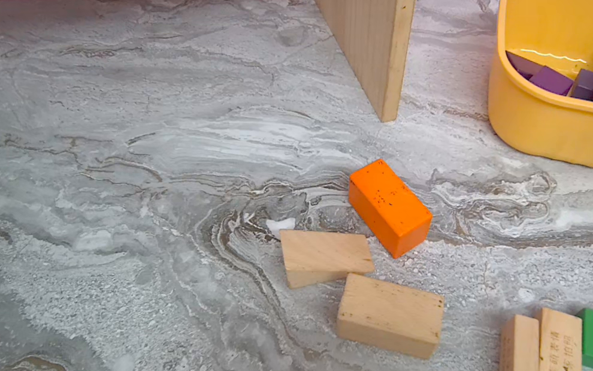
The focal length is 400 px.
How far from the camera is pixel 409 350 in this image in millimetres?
226

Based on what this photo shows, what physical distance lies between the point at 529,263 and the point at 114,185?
0.314 metres

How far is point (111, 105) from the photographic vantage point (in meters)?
0.391

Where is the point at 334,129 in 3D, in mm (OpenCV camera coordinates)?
(36, -44, 357)

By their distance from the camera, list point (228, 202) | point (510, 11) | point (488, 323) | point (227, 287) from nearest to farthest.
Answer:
point (488, 323) < point (227, 287) < point (228, 202) < point (510, 11)

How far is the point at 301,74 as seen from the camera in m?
0.403

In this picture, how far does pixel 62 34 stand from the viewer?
45.9 centimetres

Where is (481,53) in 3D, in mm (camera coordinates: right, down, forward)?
(193, -127, 410)

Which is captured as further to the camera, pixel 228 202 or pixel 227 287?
pixel 228 202

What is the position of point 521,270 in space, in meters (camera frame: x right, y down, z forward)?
(0.159, 0.056, 0.260)

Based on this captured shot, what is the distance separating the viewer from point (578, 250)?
0.871 ft

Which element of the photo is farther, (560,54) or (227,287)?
(560,54)

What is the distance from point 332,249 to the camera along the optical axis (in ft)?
0.885

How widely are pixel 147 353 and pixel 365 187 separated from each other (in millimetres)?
169

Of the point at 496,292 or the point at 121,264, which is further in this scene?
the point at 121,264

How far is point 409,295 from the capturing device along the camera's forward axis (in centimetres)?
22.6

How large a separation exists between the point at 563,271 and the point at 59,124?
41.4 cm

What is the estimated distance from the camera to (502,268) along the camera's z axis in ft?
0.861

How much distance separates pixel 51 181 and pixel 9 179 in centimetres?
3.2

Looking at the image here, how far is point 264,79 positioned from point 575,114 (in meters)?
0.267

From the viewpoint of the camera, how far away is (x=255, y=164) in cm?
33.8

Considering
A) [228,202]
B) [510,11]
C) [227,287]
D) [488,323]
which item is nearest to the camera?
[488,323]

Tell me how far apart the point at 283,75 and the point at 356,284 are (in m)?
0.233
